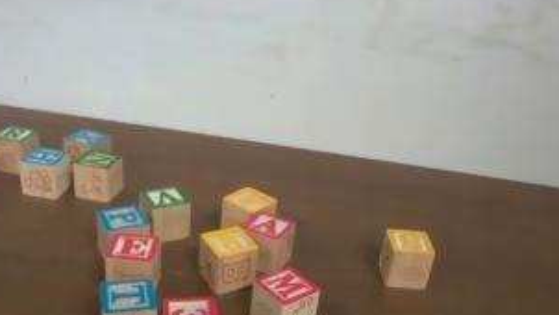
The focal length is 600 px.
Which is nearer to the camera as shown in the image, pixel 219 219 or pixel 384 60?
pixel 219 219

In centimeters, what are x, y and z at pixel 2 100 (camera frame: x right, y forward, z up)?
(-30.5, 66.0, 6.1)

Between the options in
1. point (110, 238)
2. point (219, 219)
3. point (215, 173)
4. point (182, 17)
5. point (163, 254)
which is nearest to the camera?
point (110, 238)

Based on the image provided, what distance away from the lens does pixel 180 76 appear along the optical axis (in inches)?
24.54

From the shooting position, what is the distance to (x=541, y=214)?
0.559m

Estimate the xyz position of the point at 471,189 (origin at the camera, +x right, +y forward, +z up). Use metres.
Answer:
(0.187, 0.590, -0.033)

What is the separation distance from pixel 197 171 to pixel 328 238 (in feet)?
0.501

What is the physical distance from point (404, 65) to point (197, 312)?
354 mm

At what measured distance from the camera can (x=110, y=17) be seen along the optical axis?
1.998 feet

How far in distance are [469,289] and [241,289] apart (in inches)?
6.53

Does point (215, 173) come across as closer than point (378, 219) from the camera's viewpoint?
No

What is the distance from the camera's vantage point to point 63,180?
488mm

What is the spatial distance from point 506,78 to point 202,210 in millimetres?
314

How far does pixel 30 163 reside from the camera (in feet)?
1.555

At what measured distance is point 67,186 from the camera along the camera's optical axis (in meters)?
0.496

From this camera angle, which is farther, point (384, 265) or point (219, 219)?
point (219, 219)

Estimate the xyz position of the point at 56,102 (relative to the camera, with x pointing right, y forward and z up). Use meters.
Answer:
(-0.242, 0.653, 0.058)

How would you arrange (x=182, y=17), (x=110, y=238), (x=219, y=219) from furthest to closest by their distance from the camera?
(x=182, y=17) → (x=219, y=219) → (x=110, y=238)

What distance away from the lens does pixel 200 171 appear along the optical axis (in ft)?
1.851

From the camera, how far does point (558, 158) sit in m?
0.606

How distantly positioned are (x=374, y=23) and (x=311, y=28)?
0.194 ft

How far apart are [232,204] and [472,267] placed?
0.191 meters

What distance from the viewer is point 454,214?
54.0cm
